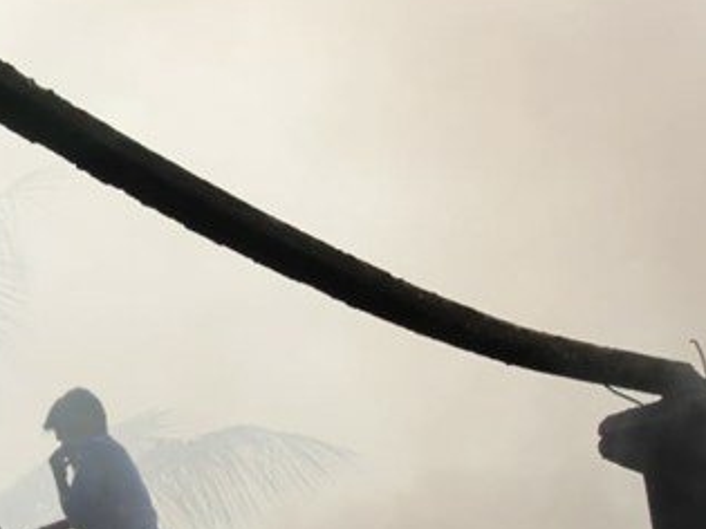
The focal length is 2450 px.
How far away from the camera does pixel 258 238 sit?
4283 millimetres

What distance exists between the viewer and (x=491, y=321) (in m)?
5.10

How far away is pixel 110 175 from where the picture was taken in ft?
13.3

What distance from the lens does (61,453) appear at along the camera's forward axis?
10.9 m

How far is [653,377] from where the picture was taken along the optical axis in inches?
242
